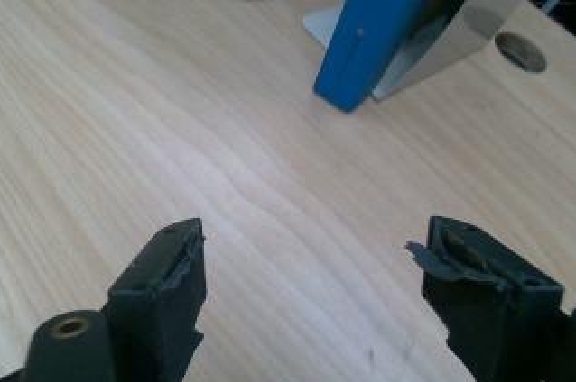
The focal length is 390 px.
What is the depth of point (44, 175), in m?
0.173
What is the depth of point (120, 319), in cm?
6.8
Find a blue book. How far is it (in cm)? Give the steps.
Pixel: (374, 22)
Edges: (337, 29), (391, 58)
Span in pixels = sqrt((391 - 337)^2 + (58 - 29)^2) = 61 px
True span: about 3.3 cm
Distance = focal length * true span / span in pixels = 390 * 3.3 / 61 = 21.1 cm
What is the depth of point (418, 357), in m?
0.178
